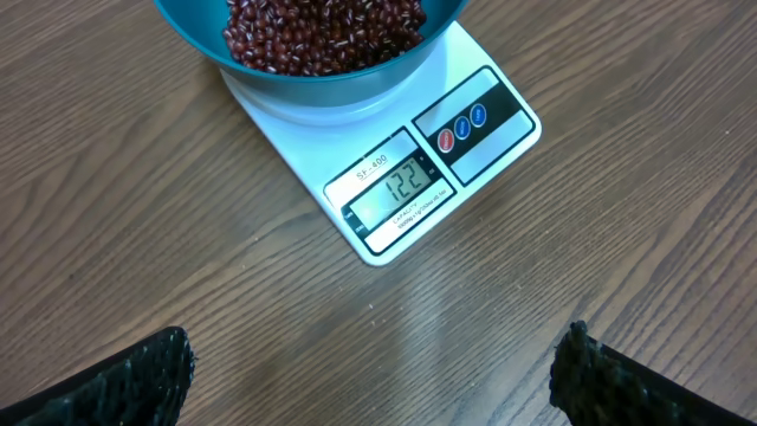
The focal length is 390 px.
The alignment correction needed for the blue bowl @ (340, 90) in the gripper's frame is 1.9 cm to the left and 4.4 cm up.
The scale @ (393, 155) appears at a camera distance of 24.7 cm.
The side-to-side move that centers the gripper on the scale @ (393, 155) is 0.9 cm to the right.
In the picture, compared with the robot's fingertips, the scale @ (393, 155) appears higher.
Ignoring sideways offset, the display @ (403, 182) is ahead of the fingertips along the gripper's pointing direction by 15.9 cm.
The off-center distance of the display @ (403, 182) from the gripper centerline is 1.5 cm to the right.
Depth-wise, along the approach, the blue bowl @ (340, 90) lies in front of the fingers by 12.3 cm.
